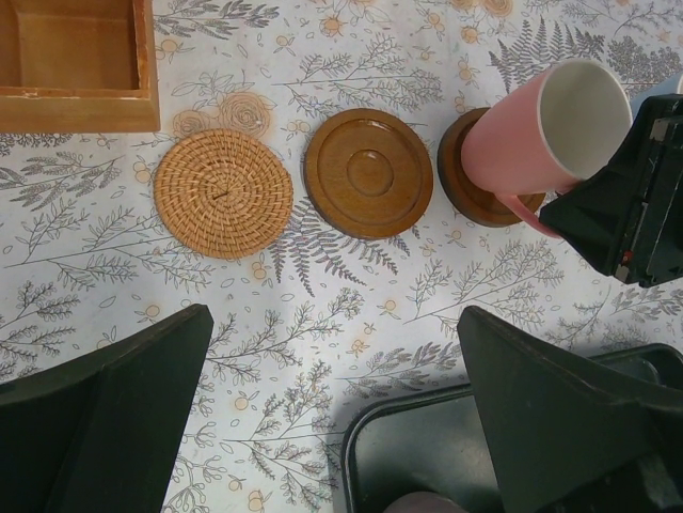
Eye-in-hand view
With the gripper as reference, the woven coaster @ <224, 195> sits to the left.
From the lens, the woven coaster @ <224, 195> is about 306mm away.
